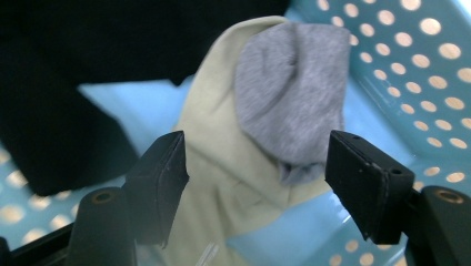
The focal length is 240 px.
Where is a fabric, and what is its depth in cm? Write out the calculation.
Pixel: (291, 74)
Endpoints: (281, 179), (296, 24)
Span in the image = sqrt((296 - 281)**2 + (179 - 24)**2) = 156 px
Physical span ~ 9.8 cm
Distance from the camera = focal length * physical span / span in the image = 240 * 9.8 / 156 = 15.1 cm
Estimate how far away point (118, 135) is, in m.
0.165
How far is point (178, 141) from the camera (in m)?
0.093
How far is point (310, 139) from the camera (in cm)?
13.8
